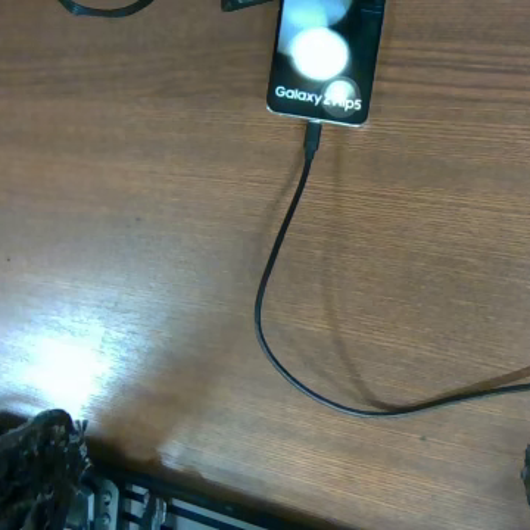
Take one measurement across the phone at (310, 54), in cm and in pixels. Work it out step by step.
Real size ≈ 7.7 cm
Opposite edges: (274, 49), (376, 64)
Apparent size = √((376 − 274)² + (64 − 49)²) = 103 px
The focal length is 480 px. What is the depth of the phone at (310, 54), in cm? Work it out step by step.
Distance = focal length × real size ÷ apparent size = 480 × 7.7 ÷ 103 = 35.9 cm
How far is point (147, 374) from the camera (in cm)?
40.6
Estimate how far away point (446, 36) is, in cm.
31.7
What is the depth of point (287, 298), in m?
0.362
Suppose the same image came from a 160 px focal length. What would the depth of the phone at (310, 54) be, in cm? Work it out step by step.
Distance = focal length × real size ÷ apparent size = 160 × 7.7 ÷ 103 = 12.0 cm
